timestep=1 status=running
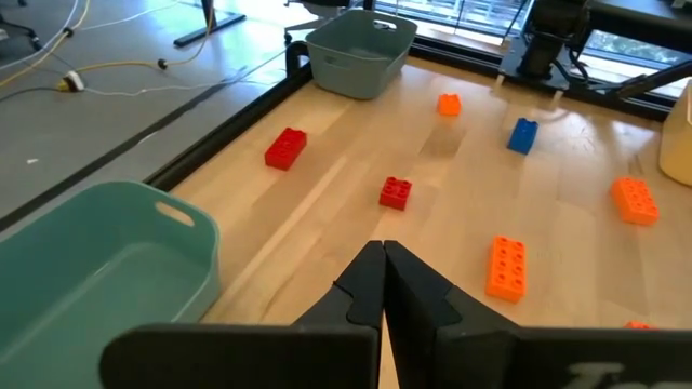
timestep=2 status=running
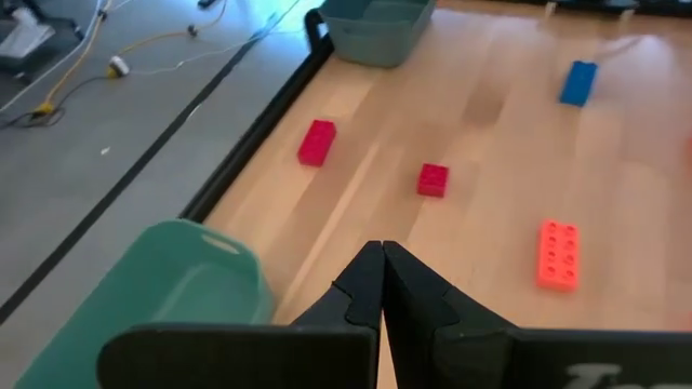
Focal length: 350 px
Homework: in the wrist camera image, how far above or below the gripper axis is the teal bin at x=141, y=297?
It's 16.1 cm down.
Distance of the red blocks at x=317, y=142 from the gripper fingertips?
roughly 37.0 cm
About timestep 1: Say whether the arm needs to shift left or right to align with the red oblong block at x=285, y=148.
Left, as far as I can tell.
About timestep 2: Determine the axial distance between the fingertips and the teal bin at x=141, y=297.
About 20.1 cm along the axis.
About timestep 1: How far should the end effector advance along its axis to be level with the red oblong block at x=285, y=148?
36.3 cm.
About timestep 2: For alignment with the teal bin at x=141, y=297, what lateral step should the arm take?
Maybe 22.3 cm left.
